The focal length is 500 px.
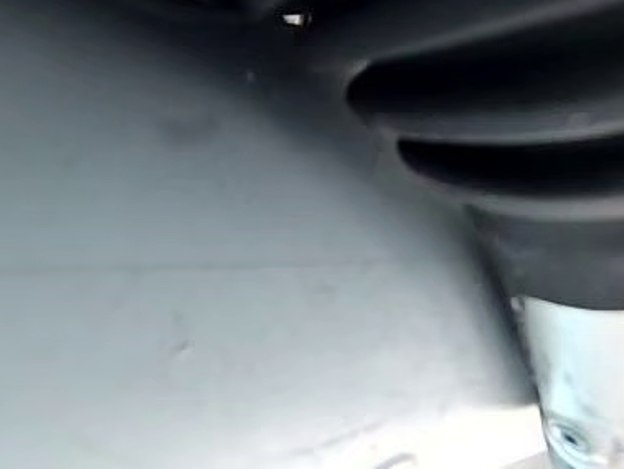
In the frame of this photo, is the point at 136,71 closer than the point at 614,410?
Yes

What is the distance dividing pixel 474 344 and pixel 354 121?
0.043 metres

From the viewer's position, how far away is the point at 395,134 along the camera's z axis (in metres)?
0.072

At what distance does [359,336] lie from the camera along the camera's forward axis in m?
0.079

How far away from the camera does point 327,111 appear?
0.074 metres

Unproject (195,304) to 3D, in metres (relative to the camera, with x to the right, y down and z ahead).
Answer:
(-0.015, 0.009, 0.066)

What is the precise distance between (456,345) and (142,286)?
0.171 feet

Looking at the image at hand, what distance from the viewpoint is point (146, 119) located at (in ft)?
0.211

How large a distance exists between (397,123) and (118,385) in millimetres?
49

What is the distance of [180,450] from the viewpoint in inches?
2.60

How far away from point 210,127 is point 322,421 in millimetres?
46

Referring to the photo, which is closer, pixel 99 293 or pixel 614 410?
pixel 99 293

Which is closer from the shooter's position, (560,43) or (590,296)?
(560,43)

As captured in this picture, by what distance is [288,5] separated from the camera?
0.206 feet

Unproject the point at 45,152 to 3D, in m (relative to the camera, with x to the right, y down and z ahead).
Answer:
(-0.033, -0.010, 0.059)

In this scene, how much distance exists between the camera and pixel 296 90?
72mm

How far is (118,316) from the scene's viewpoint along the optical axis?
6.2 centimetres

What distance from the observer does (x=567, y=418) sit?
91mm

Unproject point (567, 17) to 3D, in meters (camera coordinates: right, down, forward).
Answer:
(0.027, -0.023, 0.054)

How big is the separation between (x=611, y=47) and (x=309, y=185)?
40mm
